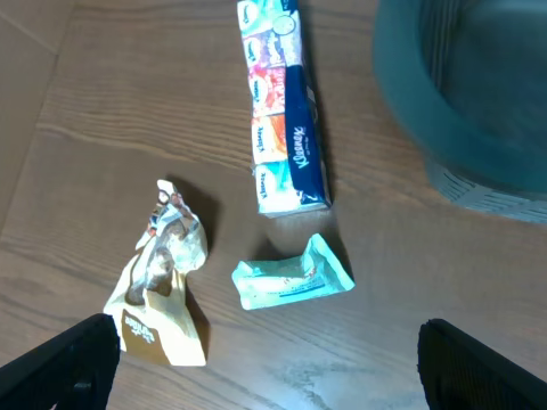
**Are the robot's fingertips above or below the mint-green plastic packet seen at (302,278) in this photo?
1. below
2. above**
1

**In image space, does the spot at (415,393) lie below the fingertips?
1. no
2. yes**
2

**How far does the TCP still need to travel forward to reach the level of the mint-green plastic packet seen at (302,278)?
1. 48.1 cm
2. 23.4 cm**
2

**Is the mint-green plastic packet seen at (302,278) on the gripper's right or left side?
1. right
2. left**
1

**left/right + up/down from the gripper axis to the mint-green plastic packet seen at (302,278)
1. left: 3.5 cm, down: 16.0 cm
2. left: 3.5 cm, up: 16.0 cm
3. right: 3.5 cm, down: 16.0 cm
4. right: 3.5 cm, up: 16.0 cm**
3

